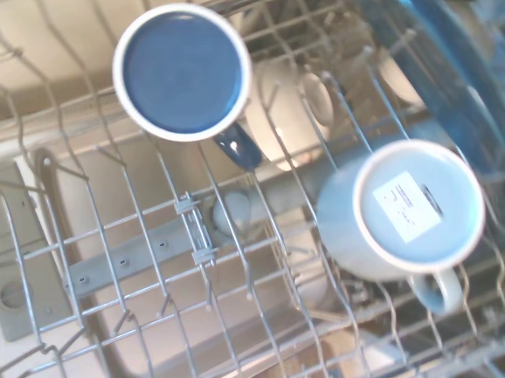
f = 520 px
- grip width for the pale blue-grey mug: 0.101 meters.
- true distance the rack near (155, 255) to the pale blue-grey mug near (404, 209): 0.216 meters.
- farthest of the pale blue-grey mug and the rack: The rack.
